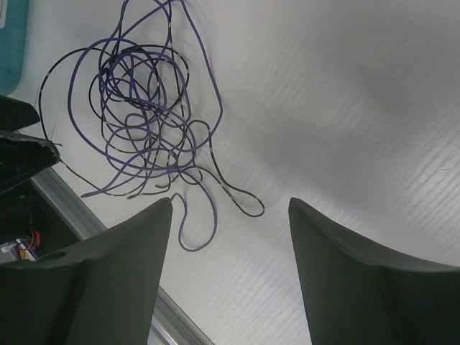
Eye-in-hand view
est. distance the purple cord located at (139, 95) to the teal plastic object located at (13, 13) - 0.173 m.
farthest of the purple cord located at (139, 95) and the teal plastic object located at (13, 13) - The teal plastic object.
